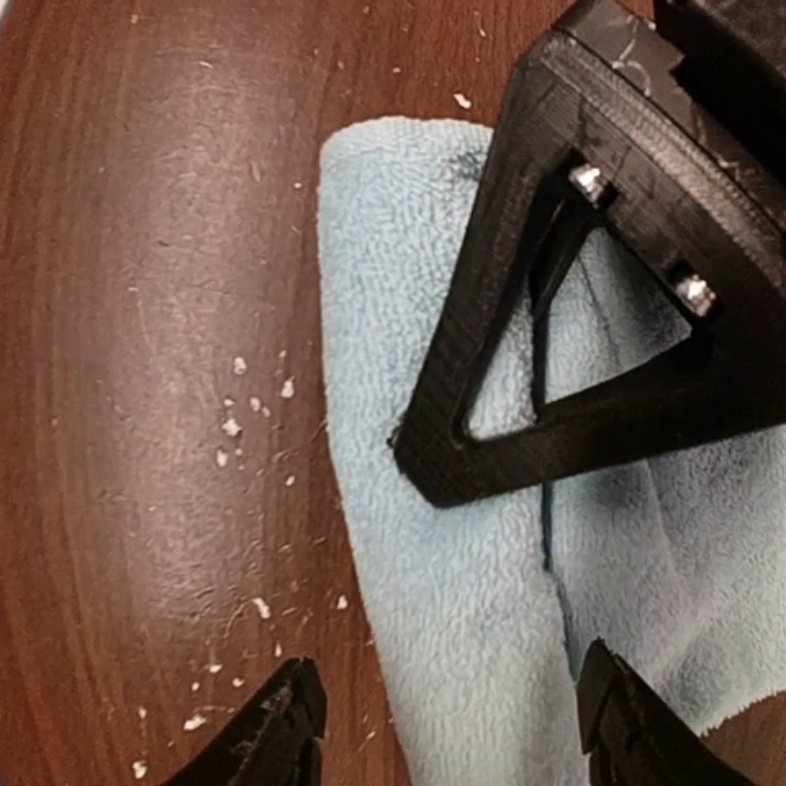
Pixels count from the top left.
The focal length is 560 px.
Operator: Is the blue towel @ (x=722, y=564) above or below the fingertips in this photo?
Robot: In the photo, the blue towel @ (x=722, y=564) is above the fingertips.
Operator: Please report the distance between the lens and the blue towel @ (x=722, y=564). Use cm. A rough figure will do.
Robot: Roughly 13 centimeters.
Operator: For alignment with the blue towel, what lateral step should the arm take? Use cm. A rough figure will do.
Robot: 7 centimeters right to line up with the blue towel.
